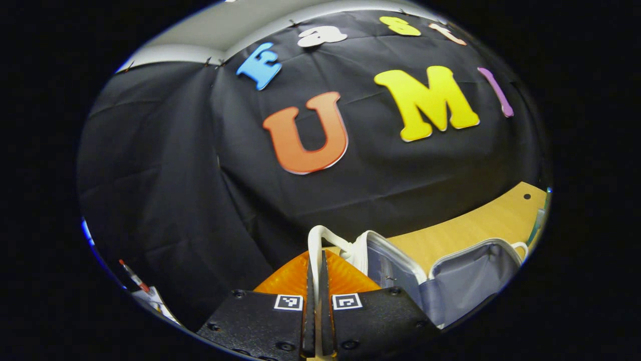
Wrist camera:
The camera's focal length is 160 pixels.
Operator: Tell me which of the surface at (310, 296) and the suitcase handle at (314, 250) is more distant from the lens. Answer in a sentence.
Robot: Between the surface at (310, 296) and the suitcase handle at (314, 250), the object deeper in the scene is the suitcase handle at (314, 250).
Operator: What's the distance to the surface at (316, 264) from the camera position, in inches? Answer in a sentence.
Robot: The camera is separated from the surface at (316, 264) by 4.1 inches.
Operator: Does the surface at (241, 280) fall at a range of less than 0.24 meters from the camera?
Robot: no
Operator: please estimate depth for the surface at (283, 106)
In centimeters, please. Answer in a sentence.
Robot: The depth of the surface at (283, 106) is 53.9 centimeters.
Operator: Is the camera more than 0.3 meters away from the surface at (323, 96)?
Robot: yes
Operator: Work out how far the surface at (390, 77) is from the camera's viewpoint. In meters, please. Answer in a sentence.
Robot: The camera is separated from the surface at (390, 77) by 0.408 meters.
